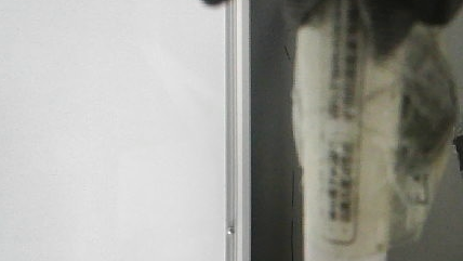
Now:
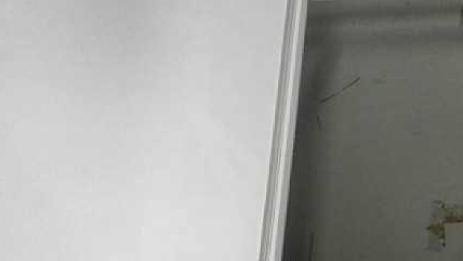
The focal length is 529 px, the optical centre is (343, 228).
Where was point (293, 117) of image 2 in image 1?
[247, 37]
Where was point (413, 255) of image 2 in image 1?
hidden
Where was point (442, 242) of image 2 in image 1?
[425, 167]
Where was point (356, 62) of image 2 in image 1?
out of view
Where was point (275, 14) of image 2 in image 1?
out of view
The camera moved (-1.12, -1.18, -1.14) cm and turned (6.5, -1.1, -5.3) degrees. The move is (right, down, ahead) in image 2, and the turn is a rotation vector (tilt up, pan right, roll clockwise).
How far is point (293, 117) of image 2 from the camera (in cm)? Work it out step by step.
Same point in image 1: (247, 37)
Lens distortion: small
Without the rotation = (247, 37) rotated by (-6.5, 1.1, 5.3) degrees = (275, 96)
Parallax in y = 96 - 117 = -21 px
Pixels from centre = 96 - 228 = -132 px
Depth = (focal length * move down - pixels from centre * move ahead) / parallax = (529 * (-1.18) - (-132) * (-1.14)) / (-21) = (-624.22 - 150.48) / (-21) = -774.7 / (-21) = 36.9 cm
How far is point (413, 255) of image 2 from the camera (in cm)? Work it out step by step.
Same point in image 1: hidden, so can't triangulate
Estimated depth ≈ 99.5 cm
